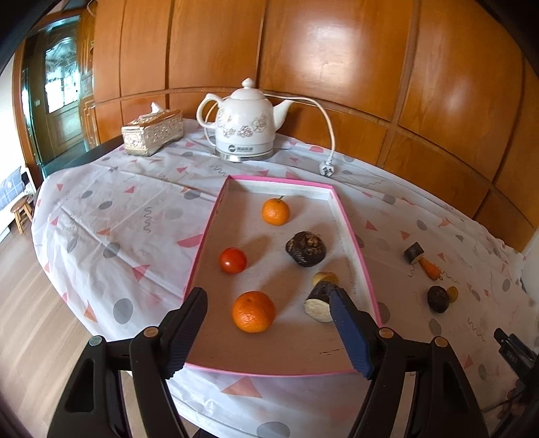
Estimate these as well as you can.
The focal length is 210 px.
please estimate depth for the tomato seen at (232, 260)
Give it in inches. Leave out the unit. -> 8.5
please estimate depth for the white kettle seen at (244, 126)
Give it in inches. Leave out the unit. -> 15.8
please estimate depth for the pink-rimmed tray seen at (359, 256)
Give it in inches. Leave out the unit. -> 9.1
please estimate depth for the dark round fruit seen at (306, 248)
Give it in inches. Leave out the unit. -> 9.3
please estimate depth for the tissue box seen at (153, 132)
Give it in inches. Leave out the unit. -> 17.7
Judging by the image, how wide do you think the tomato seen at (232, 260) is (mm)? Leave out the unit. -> 31
